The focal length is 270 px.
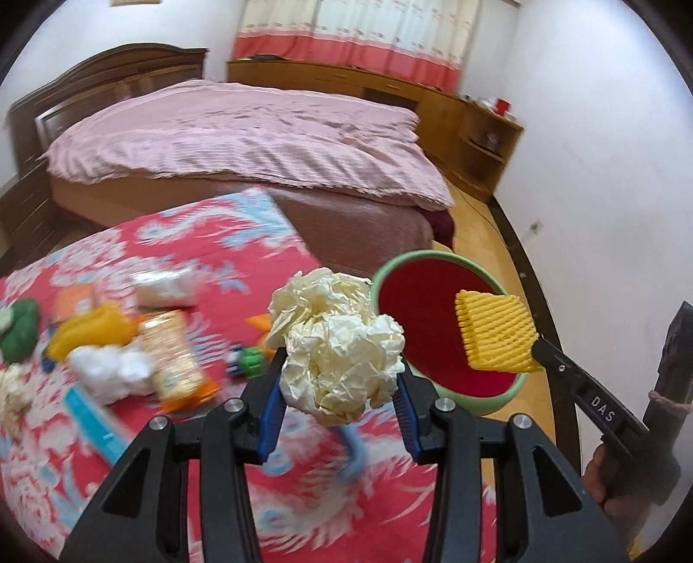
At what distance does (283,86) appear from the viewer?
2.287 meters

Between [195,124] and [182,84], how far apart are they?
1.308 meters

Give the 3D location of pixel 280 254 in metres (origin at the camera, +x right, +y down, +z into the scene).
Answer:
(-0.074, -0.038, 0.304)

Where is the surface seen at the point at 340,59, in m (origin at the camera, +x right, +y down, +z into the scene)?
(-0.038, -2.548, 2.188)

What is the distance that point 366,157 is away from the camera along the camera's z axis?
63.8 cm

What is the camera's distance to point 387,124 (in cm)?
110.1

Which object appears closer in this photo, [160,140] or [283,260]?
[283,260]

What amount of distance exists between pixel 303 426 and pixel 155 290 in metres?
0.181

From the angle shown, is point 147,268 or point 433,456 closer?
point 433,456

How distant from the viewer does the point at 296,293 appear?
111mm

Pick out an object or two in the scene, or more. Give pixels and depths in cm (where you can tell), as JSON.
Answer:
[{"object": "white crumpled wad", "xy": [108, 368]}, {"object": "wooden cabinet", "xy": [472, 117], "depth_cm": 187.9}, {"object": "bin", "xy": [438, 260], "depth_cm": 38.8}, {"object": "red floral cloth", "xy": [182, 243], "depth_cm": 28.7}, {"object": "light blue flat box", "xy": [93, 420]}, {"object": "orange-and-white packet", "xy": [173, 360], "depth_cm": 17.0}]

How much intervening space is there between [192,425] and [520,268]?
1769 mm

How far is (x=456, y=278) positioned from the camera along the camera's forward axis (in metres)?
0.400

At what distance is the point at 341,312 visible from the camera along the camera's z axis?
0.102 metres

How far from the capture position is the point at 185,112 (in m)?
1.028

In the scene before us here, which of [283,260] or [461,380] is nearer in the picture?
[283,260]

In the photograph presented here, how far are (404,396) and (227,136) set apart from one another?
34.54 inches

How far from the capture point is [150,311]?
0.213m
